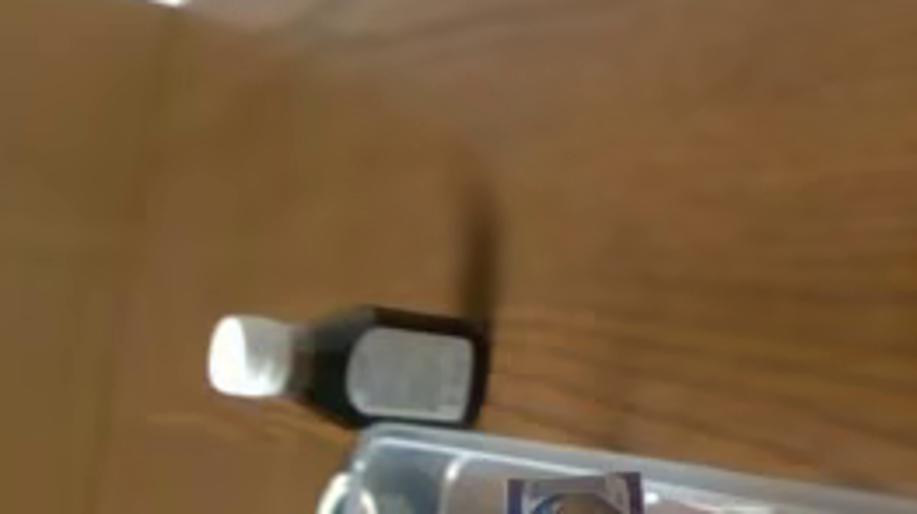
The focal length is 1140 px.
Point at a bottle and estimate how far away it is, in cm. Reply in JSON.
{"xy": [379, 365], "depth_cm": 45.7}
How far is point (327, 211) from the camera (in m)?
0.652
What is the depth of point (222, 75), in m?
0.839
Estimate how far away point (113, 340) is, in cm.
91.7
